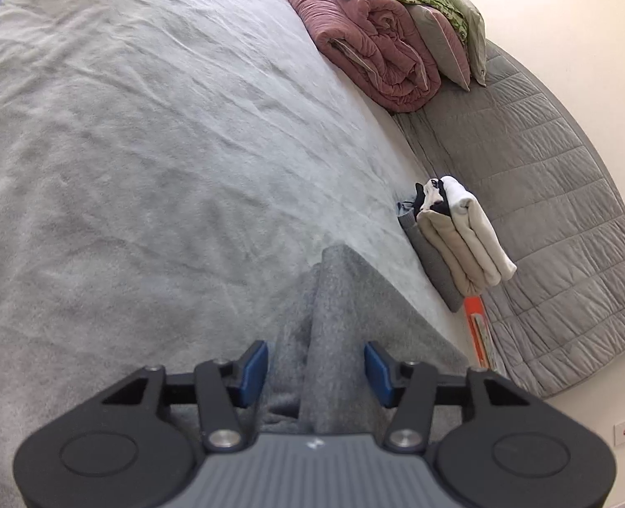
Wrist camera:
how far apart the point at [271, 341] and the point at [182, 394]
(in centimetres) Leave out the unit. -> 7.8
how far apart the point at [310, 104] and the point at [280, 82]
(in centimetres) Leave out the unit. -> 5.8
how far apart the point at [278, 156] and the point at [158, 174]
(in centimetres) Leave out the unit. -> 13.6
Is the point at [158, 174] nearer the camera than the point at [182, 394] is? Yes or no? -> No.
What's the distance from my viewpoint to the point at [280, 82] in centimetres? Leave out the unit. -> 37.9
